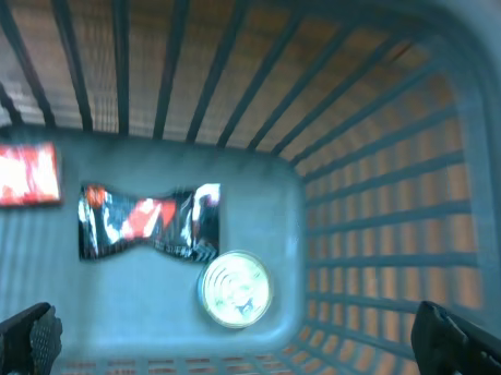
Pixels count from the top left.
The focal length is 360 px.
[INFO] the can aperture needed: 77 mm
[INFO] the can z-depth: 374 mm
